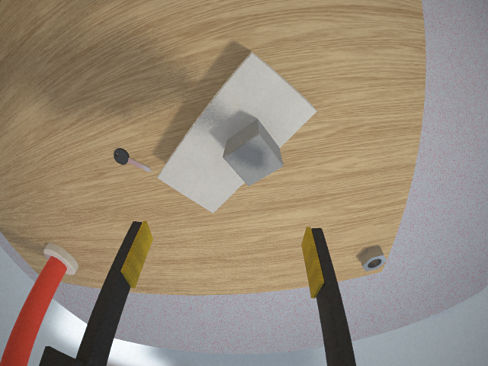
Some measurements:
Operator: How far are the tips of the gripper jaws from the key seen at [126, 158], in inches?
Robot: 7.1
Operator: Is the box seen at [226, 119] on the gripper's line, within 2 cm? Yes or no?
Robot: No.
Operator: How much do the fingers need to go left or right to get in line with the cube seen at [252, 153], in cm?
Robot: right by 1.5
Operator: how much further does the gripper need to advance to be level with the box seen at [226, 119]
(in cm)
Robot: 8.9
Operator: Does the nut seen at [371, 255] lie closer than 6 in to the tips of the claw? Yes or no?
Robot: No.
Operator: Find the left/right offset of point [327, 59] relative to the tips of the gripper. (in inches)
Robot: right by 3.2
